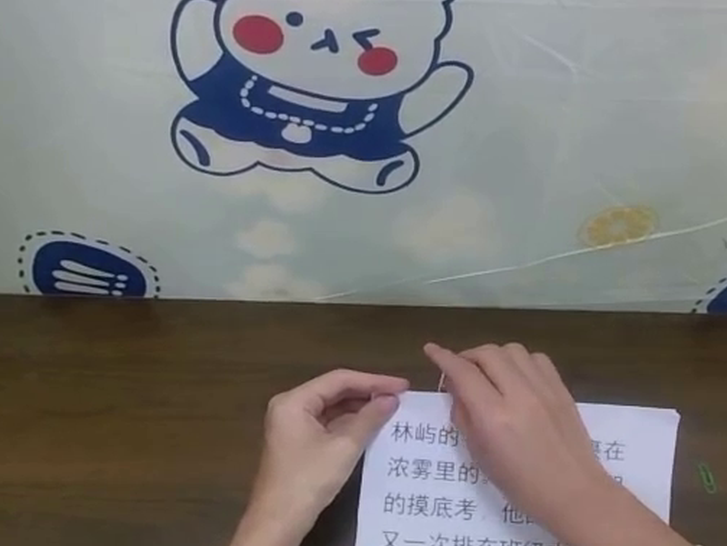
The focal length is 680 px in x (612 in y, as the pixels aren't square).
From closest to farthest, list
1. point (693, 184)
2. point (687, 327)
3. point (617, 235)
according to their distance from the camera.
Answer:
point (693, 184) → point (617, 235) → point (687, 327)

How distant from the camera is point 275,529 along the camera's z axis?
38.5 cm

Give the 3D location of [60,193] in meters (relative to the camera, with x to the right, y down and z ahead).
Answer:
(-0.236, -0.069, 0.564)

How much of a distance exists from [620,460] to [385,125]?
301 mm

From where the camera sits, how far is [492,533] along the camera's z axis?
0.446m

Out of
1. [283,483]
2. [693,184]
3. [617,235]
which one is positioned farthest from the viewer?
[617,235]

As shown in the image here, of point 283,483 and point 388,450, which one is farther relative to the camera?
point 388,450

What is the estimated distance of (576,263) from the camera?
58.8cm

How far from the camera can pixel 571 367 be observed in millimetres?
614

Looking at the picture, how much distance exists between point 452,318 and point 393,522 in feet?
0.847

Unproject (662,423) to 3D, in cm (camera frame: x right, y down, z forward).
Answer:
(20.3, 11.3, 43.9)

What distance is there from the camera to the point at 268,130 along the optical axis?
480mm

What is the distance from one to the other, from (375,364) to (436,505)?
6.33 inches

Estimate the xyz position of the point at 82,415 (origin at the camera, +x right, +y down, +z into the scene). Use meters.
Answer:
(-0.227, 0.129, 0.574)

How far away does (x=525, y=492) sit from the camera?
0.390 m

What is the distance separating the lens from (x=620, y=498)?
1.267 ft

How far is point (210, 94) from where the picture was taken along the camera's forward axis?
1.511ft

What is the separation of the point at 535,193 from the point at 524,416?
0.204 m

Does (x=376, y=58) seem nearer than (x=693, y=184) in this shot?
Yes

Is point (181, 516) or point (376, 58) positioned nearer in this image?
point (376, 58)

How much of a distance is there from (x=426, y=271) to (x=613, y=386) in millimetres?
205

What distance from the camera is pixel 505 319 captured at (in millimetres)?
658

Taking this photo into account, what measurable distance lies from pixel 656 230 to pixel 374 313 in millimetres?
271
